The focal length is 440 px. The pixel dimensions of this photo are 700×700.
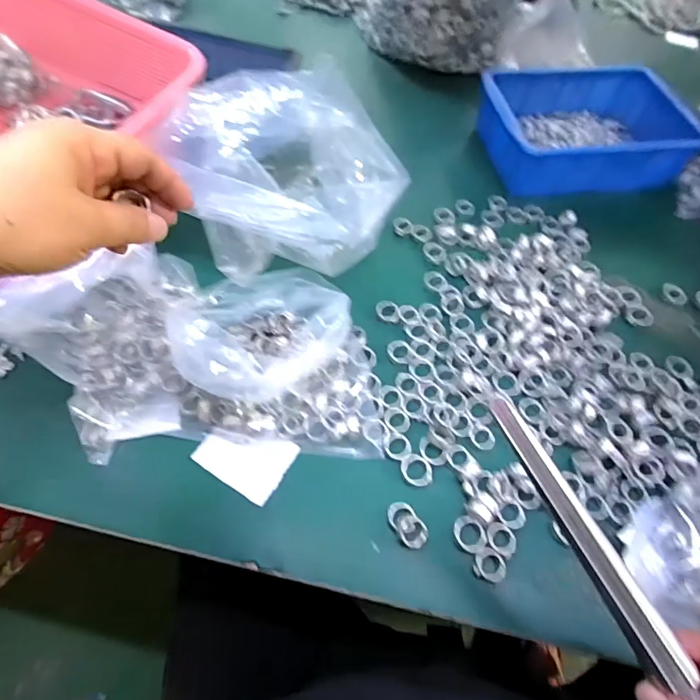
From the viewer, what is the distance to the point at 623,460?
14.53 inches

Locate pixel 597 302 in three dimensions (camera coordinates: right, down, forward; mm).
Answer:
(256, -50, 460)

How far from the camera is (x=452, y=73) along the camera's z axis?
0.684 meters

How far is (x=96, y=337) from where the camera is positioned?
1.271 feet

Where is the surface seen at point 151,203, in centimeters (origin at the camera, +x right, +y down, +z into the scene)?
(-11.7, -8.6, 26.2)

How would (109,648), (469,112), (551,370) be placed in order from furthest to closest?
(109,648) > (469,112) > (551,370)

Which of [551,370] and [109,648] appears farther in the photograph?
[109,648]

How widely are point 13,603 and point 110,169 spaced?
3.477ft

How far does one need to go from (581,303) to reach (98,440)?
0.468m

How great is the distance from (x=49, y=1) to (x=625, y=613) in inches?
26.83

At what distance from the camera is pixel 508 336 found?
16.92 inches

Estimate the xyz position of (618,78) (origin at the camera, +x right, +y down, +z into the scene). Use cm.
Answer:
(37.0, -37.4, 61.2)

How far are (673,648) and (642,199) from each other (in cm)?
52.1

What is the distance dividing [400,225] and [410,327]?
139mm

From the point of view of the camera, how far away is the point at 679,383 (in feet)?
1.382

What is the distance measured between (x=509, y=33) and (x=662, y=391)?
0.601m

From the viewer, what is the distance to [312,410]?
0.379 m

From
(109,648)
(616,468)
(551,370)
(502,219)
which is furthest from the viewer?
(109,648)

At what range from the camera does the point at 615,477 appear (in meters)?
0.374

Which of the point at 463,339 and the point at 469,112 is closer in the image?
the point at 463,339

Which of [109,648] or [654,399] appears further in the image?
[109,648]

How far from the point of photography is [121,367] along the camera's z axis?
1.250 ft

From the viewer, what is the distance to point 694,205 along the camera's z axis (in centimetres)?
55.0
